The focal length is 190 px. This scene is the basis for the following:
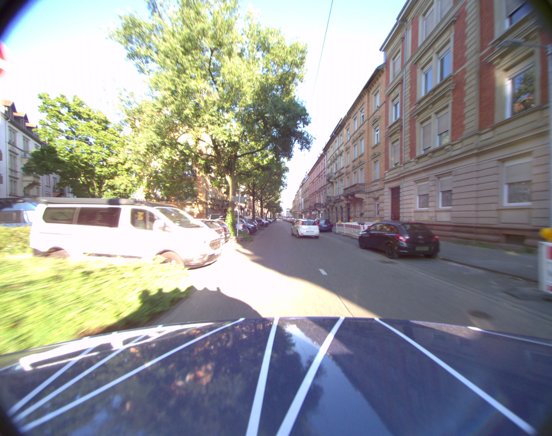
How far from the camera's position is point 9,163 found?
2710 centimetres

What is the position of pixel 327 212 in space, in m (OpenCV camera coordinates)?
(10.05, -1.47, 38.92)

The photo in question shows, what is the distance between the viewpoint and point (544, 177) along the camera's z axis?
6.90 meters

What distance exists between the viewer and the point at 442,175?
1117 cm

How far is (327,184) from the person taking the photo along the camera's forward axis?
38415mm

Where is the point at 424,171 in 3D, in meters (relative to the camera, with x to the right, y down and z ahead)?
(9.37, -3.11, 12.34)

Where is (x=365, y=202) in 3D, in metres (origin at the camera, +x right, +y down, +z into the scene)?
(9.52, -1.86, 20.94)

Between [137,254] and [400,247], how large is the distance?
835cm

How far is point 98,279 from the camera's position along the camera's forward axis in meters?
3.12

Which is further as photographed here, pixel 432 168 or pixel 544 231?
pixel 432 168

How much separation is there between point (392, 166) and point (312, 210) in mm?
39895

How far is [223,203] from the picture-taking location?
3589 cm

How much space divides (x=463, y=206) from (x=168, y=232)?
1324 cm

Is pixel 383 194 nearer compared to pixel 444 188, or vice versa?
pixel 444 188

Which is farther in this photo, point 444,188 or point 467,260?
point 444,188

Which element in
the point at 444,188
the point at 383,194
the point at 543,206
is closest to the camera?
the point at 543,206

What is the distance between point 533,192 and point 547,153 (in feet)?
4.41

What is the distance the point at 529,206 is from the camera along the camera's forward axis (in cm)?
754

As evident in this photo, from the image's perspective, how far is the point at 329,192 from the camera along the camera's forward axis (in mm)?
38352

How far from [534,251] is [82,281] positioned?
1309cm

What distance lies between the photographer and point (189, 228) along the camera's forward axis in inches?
239

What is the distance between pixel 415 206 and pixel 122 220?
16.1 meters

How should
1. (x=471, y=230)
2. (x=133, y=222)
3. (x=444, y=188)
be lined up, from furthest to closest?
(x=444, y=188) → (x=471, y=230) → (x=133, y=222)
